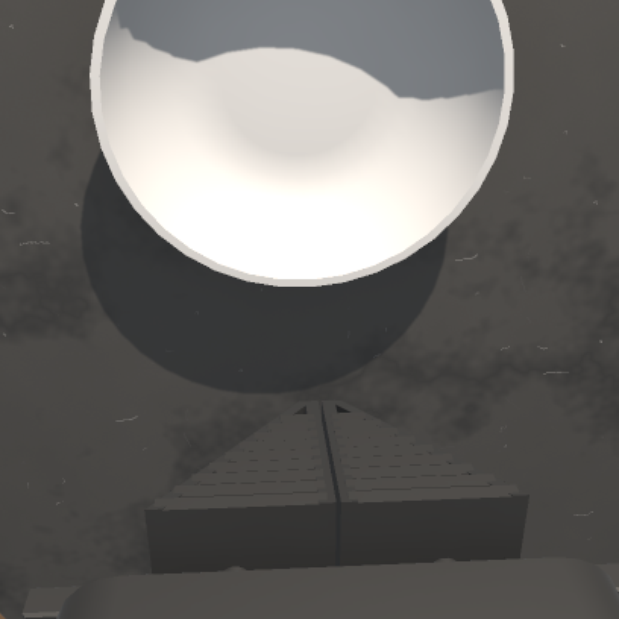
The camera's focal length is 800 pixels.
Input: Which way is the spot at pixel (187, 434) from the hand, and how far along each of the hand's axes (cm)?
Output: That's 4.7 cm left, 10.7 cm down and 14.0 cm forward.
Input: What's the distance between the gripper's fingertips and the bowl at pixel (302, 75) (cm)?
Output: 14.4 cm from the fingertips.
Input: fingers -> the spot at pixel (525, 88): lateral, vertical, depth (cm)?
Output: I'd say 8.4 cm right, 4.3 cm up and 14.1 cm forward.
